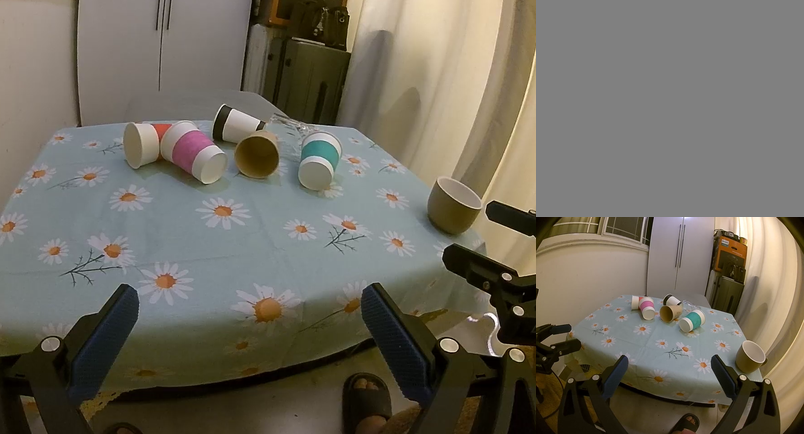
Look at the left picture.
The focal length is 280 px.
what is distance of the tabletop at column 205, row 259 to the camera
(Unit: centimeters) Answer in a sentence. Measured from the camera, the tabletop at column 205, row 259 is 29.0 cm away.
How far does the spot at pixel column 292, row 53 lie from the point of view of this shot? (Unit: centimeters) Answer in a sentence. The spot at pixel column 292, row 53 sits 111.2 cm from the camera.
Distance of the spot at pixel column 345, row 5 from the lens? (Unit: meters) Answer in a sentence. In camera coordinates, the spot at pixel column 345, row 5 has a depth of 1.151 m.
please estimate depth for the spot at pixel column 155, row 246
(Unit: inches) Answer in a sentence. The spot at pixel column 155, row 246 has a depth from the camera of 11.4 in.
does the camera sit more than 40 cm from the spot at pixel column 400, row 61 Yes.
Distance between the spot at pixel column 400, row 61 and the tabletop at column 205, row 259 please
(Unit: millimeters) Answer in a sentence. Measured point to point, the spot at pixel column 400, row 61 and the tabletop at column 205, row 259 are 1132 mm apart.
